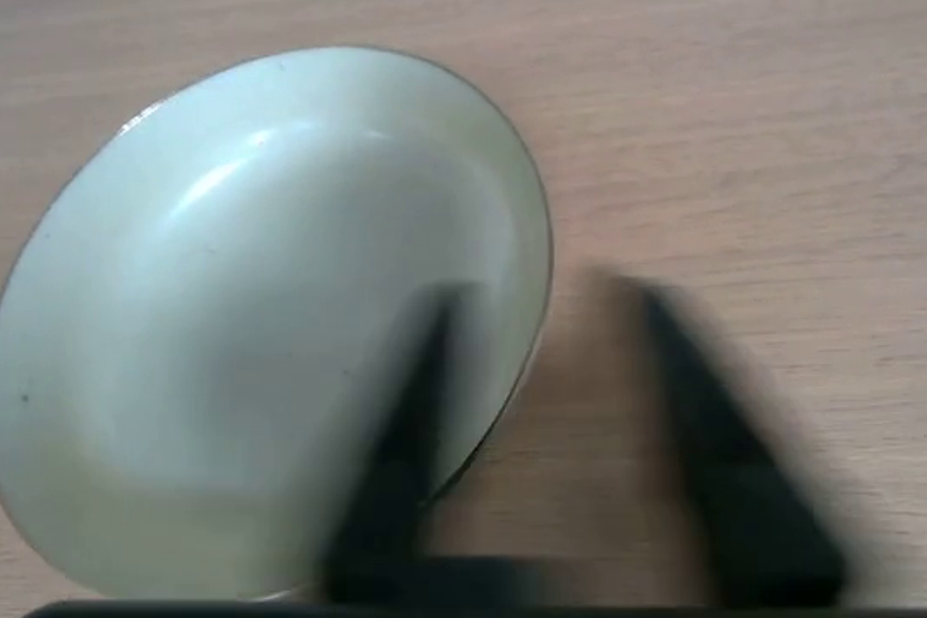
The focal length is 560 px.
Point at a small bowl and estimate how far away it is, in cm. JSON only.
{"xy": [318, 186], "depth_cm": 15.8}
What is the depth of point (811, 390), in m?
0.121
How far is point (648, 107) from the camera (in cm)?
16.3
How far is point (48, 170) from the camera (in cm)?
18.9
